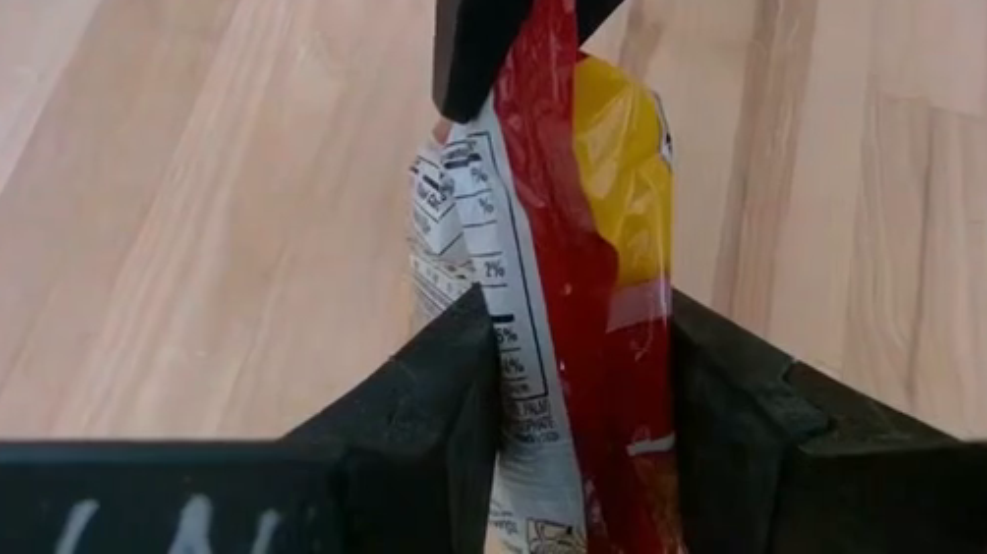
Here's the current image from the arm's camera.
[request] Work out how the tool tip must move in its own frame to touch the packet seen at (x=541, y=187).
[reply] Left 7 millimeters, up 30 millimeters and back 21 millimeters
